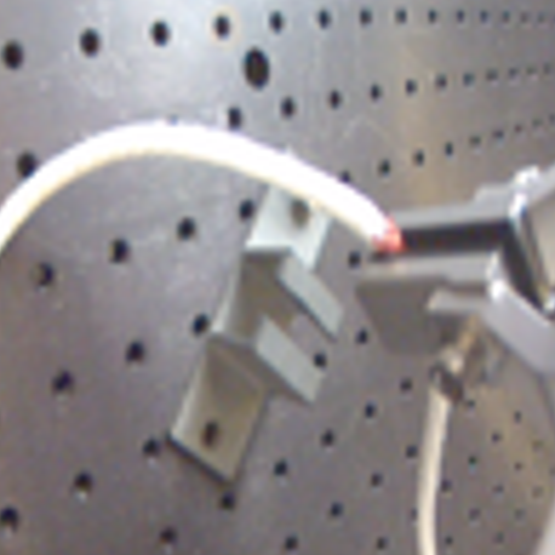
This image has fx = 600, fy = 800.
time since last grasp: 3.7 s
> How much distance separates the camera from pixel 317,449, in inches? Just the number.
9.2
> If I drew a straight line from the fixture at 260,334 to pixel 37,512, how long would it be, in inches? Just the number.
3.1
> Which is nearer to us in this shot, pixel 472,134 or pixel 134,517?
pixel 134,517
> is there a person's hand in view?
no, none in view
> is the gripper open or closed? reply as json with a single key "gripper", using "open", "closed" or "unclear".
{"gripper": "unclear"}
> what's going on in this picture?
a thick white cable arcs over a metal surface full of holes, with its reddish end at a grey device on the right and an angled grey bracket below it.
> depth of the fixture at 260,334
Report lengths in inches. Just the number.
7.1
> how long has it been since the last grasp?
it's been 3.7 s since the last grasp.
